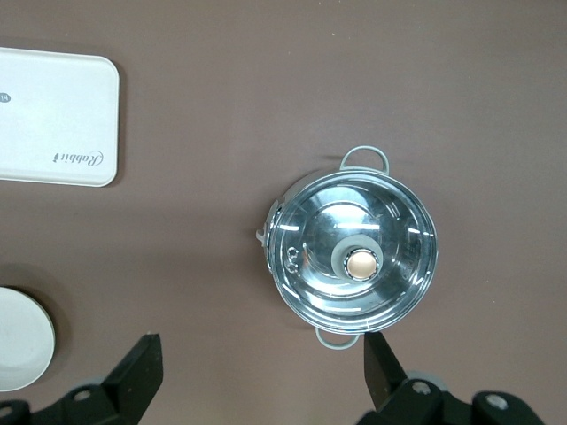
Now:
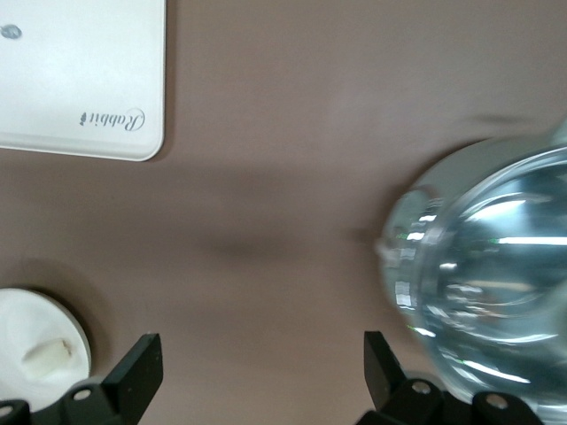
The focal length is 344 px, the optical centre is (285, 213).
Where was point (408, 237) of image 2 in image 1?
[270, 227]
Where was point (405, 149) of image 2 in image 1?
[277, 176]
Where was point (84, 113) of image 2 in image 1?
[57, 154]
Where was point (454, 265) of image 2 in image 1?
[307, 246]
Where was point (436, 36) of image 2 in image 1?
[290, 109]
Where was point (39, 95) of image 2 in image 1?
[22, 141]
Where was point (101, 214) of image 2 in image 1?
[68, 226]
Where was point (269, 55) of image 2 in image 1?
[189, 117]
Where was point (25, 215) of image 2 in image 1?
[4, 229]
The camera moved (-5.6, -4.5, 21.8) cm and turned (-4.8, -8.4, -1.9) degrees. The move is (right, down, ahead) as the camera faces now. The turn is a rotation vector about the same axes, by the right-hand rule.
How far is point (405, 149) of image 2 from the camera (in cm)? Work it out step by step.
Match in image 1: (277, 176)
Lens distortion: small
Corrected for the turn = (277, 176) rotated by (4.8, 8.4, 1.9) degrees = (330, 147)
Parallax in x = 330 − 405 = -75 px
Pixels from centre = 330 − 285 = 45 px
Depth = (focal length × move right − pixels from centre × move ahead) / parallax = (344 × (-5.6) − 45 × 21.8) / (-75) = (-1926.4 − 981) / (-75) = -2907.4 / (-75) = 38.8 cm
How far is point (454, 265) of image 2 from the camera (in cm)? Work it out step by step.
Match in image 1: (307, 246)
Lens distortion: small
Corrected for the turn = (307, 246) rotated by (4.8, 8.4, 1.9) degrees = (358, 219)
Parallax in x = 358 − 454 = -96 px
Pixels from centre = 358 − 285 = 73 px
Depth = (focal length × move right − pixels from centre × move ahead) / parallax = (344 × (-5.6) − 73 × 21.8) / (-96) = (-1926.4 − 1591.4) / (-96) = -3517.8 / (-96) = 36.6 cm
